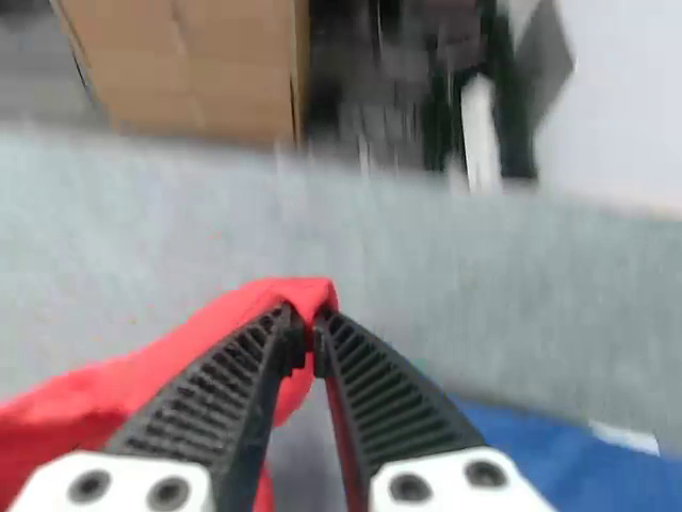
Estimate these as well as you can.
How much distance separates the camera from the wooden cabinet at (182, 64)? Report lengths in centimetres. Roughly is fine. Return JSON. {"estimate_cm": 112}
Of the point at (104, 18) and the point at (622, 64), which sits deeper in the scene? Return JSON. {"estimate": "point at (104, 18)"}
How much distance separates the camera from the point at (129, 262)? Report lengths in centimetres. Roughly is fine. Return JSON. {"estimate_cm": 38}
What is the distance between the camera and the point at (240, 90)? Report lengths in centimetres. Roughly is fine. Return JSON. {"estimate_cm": 118}
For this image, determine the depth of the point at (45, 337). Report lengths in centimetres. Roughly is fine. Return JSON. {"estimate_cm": 35}
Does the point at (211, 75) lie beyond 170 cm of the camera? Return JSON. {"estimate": false}
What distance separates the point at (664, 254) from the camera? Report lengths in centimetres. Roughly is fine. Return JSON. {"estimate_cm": 39}
